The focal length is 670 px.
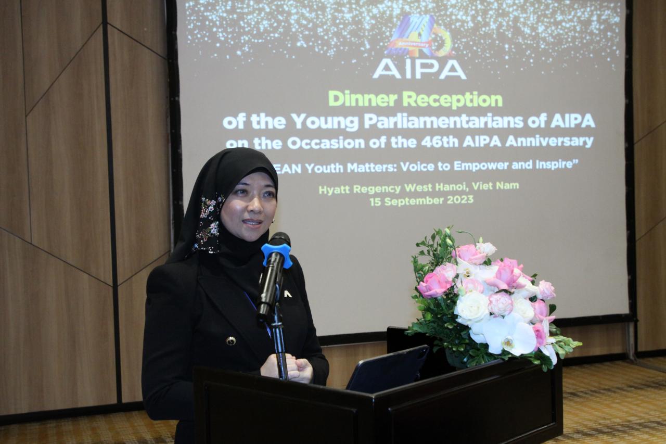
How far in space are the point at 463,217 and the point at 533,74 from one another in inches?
49.5

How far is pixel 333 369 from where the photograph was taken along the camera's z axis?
4938 mm

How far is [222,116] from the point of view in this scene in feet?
14.7

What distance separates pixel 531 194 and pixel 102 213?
3.18 m

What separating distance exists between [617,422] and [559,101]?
97.7 inches

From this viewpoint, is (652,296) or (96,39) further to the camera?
(652,296)

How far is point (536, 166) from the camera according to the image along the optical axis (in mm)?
5242

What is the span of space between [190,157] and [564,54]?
3030 mm

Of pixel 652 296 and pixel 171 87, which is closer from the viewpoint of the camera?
pixel 171 87

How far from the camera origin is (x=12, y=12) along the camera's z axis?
4.28 metres

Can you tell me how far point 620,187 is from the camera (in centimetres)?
548

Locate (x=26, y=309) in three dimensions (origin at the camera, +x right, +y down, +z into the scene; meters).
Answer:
(-1.99, 0.57, 4.36)

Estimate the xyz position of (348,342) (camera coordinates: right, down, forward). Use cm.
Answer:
(11, 86, 480)

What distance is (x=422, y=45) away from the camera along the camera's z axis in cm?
491

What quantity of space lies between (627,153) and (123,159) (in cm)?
393

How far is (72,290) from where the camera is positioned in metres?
4.44

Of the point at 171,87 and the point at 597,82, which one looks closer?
the point at 171,87

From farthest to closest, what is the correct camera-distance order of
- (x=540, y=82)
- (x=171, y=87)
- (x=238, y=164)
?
(x=540, y=82) → (x=171, y=87) → (x=238, y=164)

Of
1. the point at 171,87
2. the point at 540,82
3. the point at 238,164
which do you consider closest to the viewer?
the point at 238,164

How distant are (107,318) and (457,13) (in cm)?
332

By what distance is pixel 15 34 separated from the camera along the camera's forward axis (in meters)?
4.29

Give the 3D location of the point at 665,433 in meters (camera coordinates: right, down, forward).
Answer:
(1.89, 1.20, 3.81)

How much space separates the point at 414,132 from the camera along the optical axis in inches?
193
